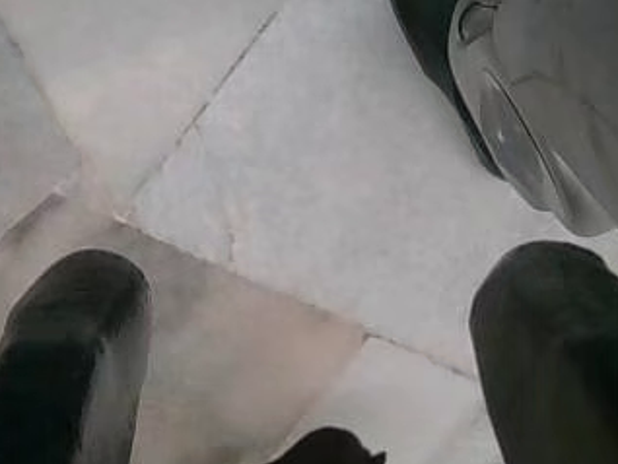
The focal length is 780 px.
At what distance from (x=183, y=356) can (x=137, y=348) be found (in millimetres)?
581

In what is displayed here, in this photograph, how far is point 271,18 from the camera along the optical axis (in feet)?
1.91

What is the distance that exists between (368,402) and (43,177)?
33.0 centimetres

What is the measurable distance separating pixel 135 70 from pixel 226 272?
17.6cm

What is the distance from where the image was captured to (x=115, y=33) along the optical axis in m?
0.59

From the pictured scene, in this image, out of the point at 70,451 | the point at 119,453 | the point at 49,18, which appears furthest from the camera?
the point at 49,18

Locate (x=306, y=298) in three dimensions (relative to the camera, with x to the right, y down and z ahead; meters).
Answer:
(-0.001, 0.055, 0.641)

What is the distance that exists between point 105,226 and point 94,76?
4.74 inches

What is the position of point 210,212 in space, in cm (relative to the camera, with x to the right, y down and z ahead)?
(-7.8, -1.5, 62.5)

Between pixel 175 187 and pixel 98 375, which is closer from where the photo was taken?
pixel 98 375

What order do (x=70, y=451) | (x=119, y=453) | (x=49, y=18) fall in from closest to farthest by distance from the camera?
(x=70, y=451), (x=119, y=453), (x=49, y=18)

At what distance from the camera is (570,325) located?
3.26 inches

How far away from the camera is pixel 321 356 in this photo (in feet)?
2.15

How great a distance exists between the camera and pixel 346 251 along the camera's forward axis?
2.064 ft

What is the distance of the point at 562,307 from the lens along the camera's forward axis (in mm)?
86

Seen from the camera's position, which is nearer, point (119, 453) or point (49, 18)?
point (119, 453)

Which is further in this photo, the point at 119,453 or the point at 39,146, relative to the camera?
the point at 39,146

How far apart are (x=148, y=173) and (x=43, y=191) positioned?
0.09 m

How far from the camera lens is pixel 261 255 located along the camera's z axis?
0.63m

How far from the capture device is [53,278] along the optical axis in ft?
0.30

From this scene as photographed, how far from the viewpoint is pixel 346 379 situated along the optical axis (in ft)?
2.16

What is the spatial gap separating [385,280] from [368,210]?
6.0 centimetres

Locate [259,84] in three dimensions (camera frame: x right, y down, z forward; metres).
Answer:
(-0.037, -0.112, 0.596)
